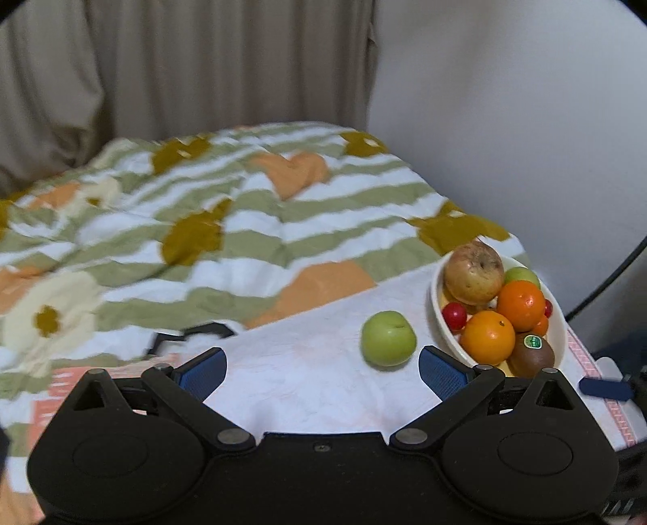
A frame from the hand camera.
> Which way, right or left, should the view swing so the shot moves off the orange at 488,334 and onto the green apple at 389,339?
A. left
B. right
A
> If the orange at 488,334 were pulled directly toward the green apple, would it move to the left or right in the image?
A. left
B. right
A
